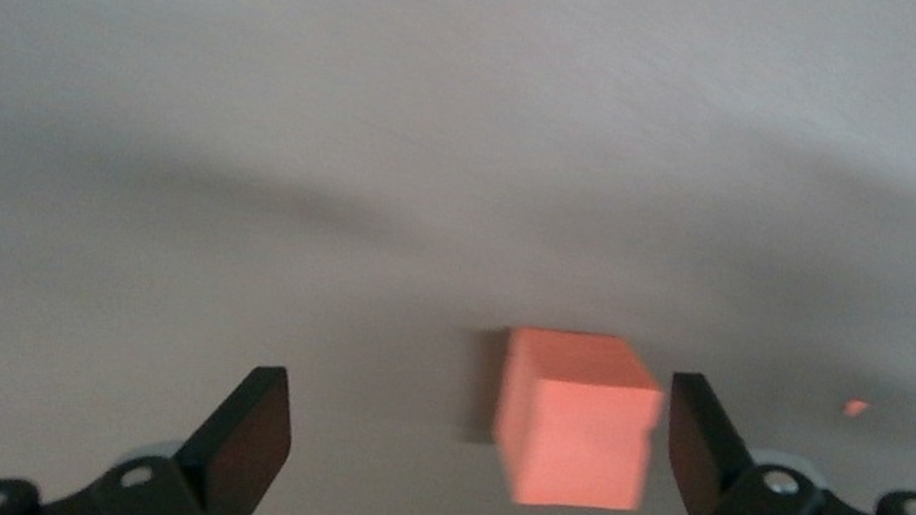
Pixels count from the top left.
Work out how far left or right the small matte orange foam-like cube is from the claw. [centimetres] -> Right 3.6 centimeters.
Along the gripper's forward direction, how far do the fingertips have left to the small matte orange foam-like cube, in centimetres? -> 11.8 centimeters.
